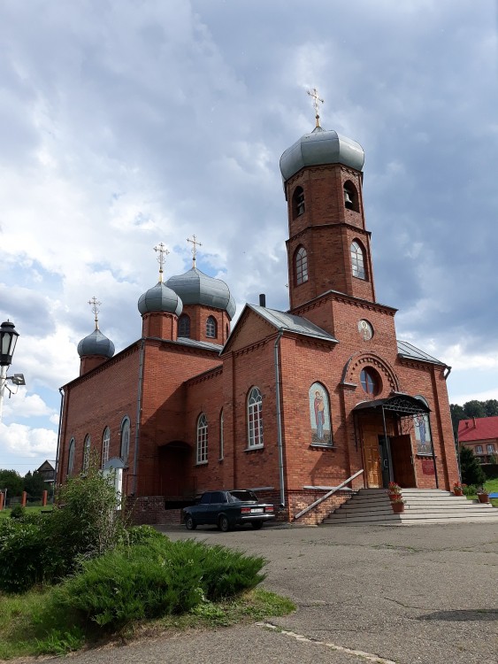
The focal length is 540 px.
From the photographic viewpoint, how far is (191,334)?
1155 inches

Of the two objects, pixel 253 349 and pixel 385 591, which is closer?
pixel 385 591

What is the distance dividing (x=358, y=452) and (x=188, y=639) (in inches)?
562

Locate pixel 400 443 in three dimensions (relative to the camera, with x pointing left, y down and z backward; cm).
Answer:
(-533, 394, -1917)

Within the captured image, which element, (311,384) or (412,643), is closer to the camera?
(412,643)

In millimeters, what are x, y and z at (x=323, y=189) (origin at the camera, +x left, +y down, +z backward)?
(-2966, -5667, -21719)

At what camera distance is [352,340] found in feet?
64.3

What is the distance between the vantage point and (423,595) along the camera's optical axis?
551cm

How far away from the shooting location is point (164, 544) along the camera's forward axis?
21.4 feet

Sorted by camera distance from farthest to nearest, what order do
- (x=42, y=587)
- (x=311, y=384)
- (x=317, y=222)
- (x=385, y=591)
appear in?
(x=317, y=222), (x=311, y=384), (x=42, y=587), (x=385, y=591)

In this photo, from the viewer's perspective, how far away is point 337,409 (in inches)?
717

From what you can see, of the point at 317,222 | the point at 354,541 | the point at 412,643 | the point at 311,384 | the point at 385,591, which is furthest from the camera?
the point at 317,222

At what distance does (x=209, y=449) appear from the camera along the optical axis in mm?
21406

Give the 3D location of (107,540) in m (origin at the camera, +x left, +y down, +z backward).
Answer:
(1.93, 2.85, -7.44)

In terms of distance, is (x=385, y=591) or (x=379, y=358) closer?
(x=385, y=591)

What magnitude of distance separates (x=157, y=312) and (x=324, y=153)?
10245 millimetres

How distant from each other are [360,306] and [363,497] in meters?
6.92

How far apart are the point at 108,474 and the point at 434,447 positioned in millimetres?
15208

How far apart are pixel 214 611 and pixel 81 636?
3.99ft

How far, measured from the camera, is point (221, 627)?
4.86 m

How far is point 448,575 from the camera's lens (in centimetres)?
646

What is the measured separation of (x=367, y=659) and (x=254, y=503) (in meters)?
11.5

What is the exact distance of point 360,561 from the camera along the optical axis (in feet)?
25.5
